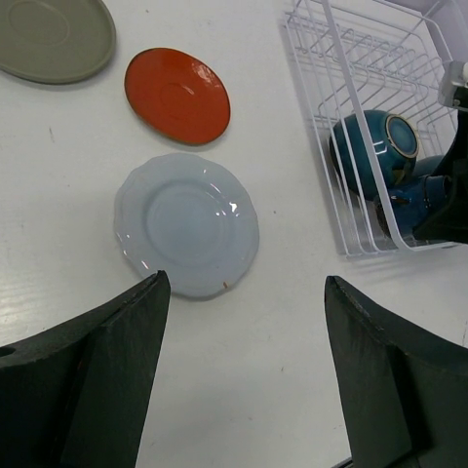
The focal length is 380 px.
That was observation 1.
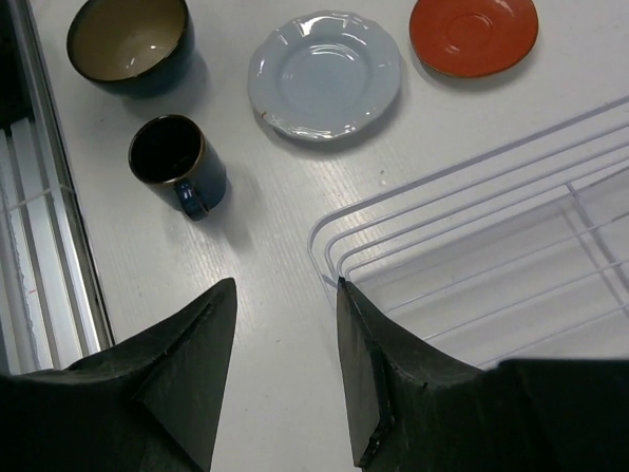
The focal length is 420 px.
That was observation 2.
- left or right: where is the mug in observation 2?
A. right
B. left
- B
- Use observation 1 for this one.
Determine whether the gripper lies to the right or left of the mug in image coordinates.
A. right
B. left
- B
